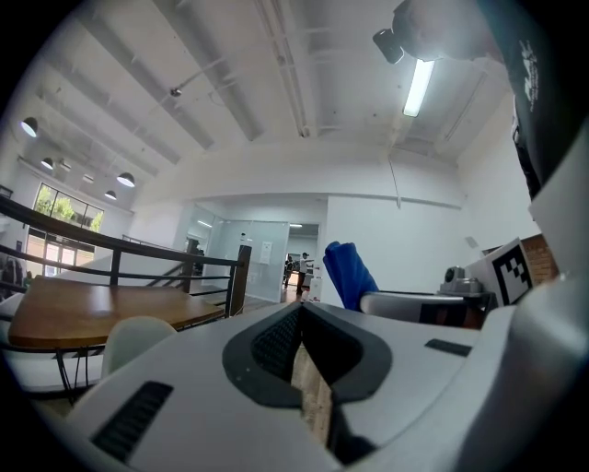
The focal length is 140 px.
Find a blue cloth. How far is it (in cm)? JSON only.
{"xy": [348, 273], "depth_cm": 12.6}
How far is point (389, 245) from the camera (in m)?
1.62
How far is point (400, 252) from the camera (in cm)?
156.6
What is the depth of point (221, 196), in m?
2.41
